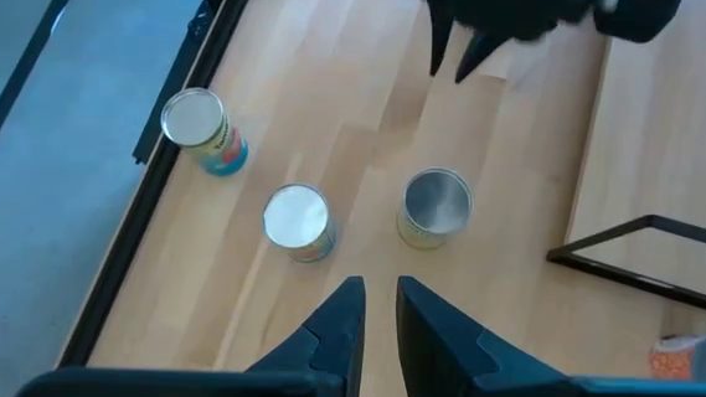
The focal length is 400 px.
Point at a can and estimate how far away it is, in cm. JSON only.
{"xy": [197, 127], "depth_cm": 43.5}
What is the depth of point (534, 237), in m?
0.48
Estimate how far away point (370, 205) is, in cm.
50.2
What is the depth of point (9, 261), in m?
1.39
